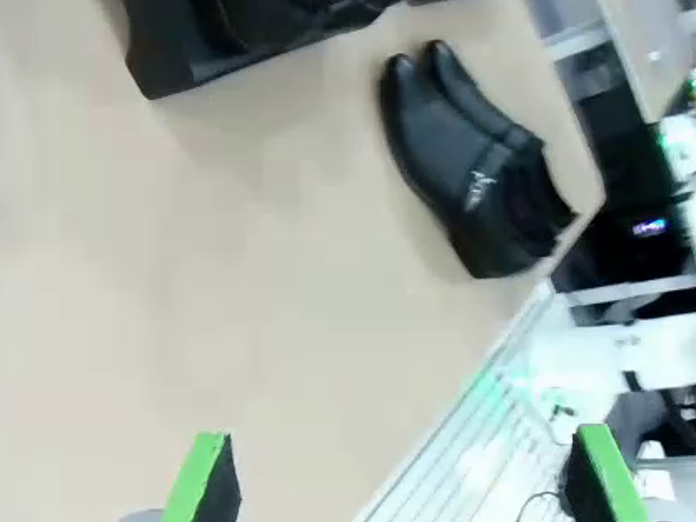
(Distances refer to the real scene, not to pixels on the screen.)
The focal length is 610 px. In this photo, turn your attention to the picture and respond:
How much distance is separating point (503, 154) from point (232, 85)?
28.0cm

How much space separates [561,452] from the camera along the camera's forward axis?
0.981m

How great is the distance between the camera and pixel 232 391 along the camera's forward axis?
0.449m

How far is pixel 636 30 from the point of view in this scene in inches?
66.68

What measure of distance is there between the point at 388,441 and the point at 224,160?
0.951ft

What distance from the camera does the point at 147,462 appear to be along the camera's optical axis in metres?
0.391

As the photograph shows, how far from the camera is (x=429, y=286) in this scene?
0.622m

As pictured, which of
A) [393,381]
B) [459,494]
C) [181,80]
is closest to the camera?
[181,80]

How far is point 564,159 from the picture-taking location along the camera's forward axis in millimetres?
894

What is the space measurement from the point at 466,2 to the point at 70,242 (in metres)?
0.632

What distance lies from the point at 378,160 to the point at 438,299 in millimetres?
157

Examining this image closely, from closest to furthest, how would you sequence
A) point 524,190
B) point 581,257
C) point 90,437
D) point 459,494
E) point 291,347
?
1. point 90,437
2. point 291,347
3. point 524,190
4. point 459,494
5. point 581,257

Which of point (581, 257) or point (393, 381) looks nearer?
point (393, 381)

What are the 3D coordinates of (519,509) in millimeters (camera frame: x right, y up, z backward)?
(267, -395, -876)

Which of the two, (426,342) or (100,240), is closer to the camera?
(100,240)

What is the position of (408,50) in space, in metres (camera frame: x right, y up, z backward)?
(0.066, 0.243, -0.669)

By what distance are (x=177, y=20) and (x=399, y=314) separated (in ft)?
1.118

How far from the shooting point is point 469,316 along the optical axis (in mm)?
659

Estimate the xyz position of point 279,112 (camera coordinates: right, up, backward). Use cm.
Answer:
(-6.2, 13.2, -52.8)

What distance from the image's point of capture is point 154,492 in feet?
1.274

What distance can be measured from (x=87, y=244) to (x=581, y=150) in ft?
2.656

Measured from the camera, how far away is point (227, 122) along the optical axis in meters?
0.489

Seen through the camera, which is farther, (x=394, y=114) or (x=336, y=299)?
(x=394, y=114)
